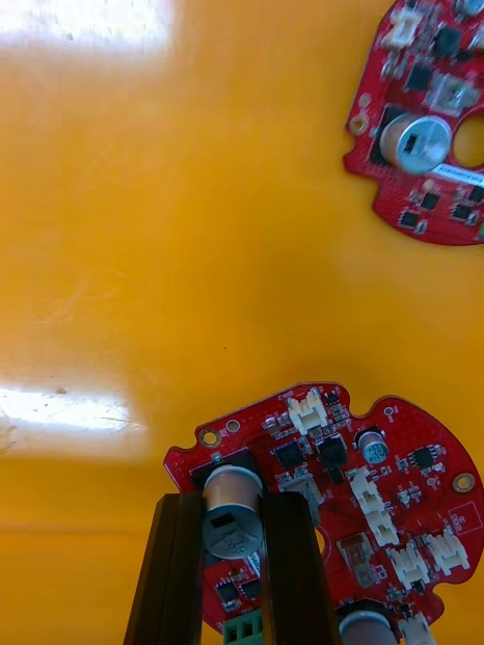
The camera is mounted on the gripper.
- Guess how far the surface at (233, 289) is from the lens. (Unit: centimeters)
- 15.6 centimeters
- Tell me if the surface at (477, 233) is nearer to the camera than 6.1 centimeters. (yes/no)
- no
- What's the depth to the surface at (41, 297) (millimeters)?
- 150 millimeters
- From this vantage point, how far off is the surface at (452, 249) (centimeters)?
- 15.8 centimeters
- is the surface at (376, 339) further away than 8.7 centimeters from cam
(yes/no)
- yes
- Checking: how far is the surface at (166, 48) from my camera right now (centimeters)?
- 12.2 centimeters
